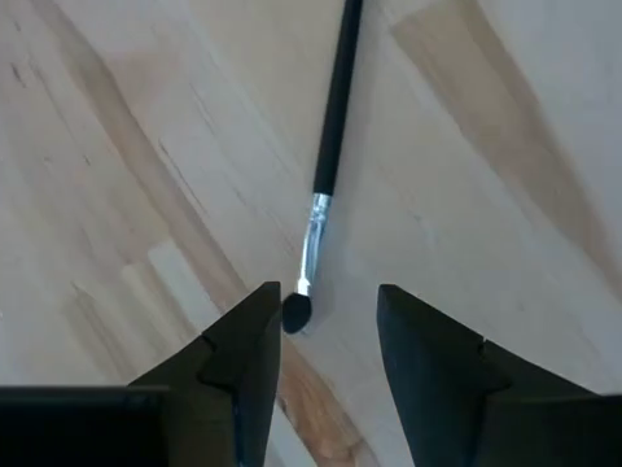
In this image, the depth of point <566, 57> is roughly 14.2 cm.
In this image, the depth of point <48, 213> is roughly 12.9 cm.
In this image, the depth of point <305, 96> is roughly 13.7 cm.
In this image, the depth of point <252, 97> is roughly 13.6 cm.
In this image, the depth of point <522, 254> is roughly 13.3 cm.
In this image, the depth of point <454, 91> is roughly 13.9 cm.
